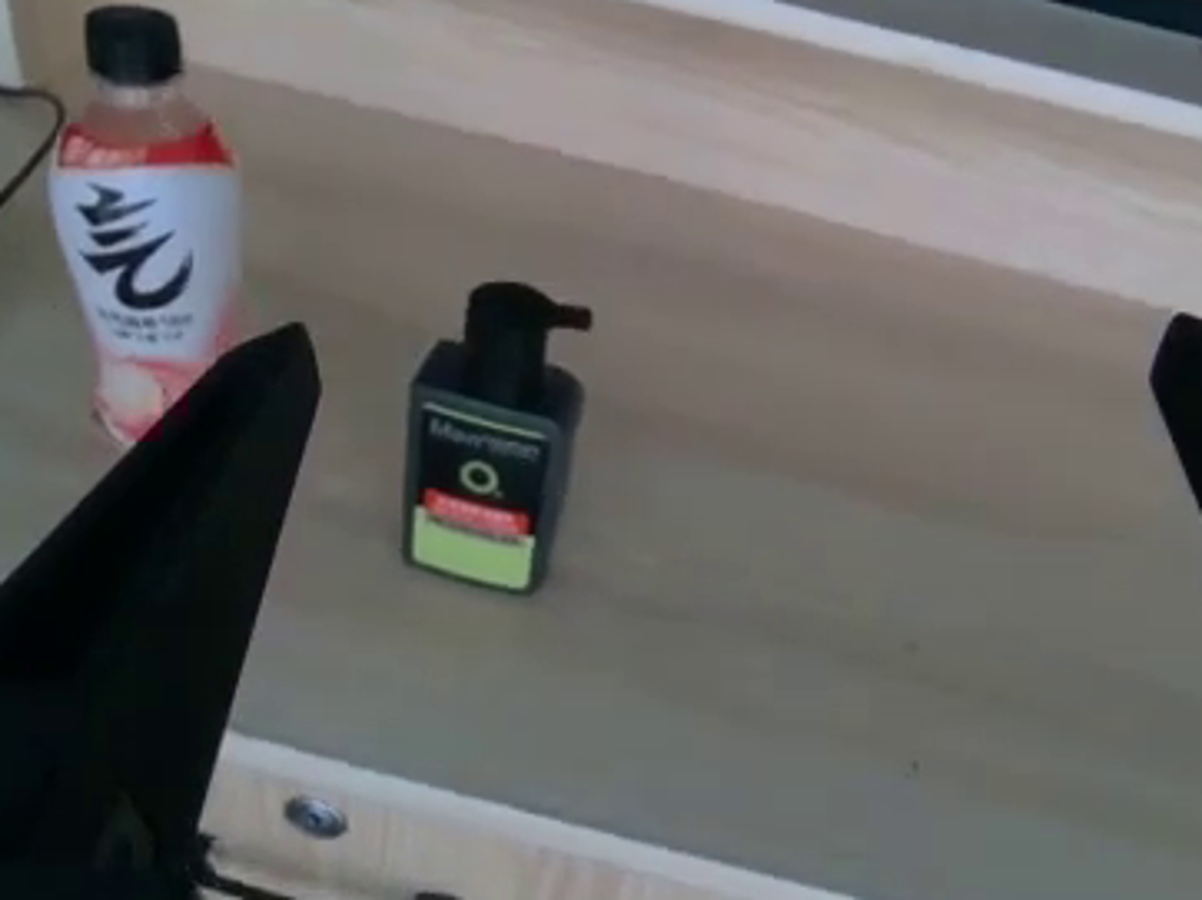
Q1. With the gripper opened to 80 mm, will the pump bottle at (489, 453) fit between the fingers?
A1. yes

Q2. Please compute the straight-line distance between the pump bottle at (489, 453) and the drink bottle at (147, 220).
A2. Estimated: 144 mm.

